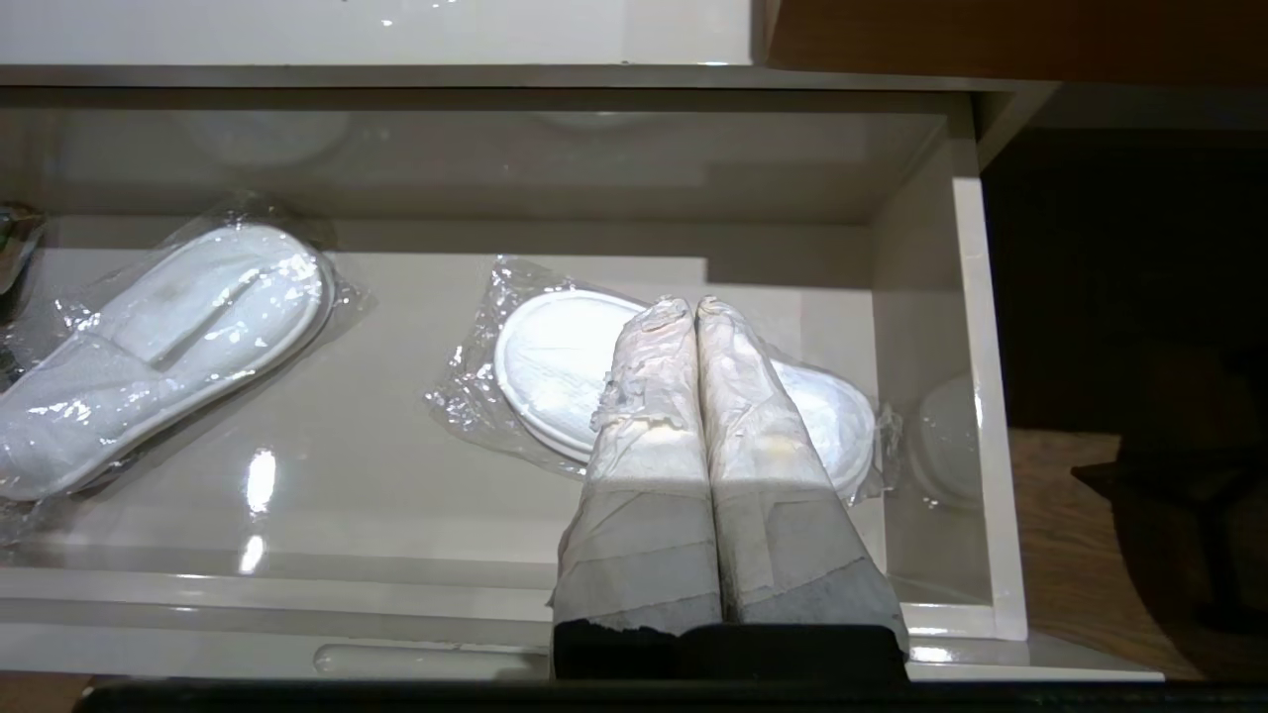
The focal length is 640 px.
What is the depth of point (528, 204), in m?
0.50
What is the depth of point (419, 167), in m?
0.44
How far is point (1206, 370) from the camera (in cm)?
88.7
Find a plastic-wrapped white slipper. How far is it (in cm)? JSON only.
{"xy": [226, 308], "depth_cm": 46.2}
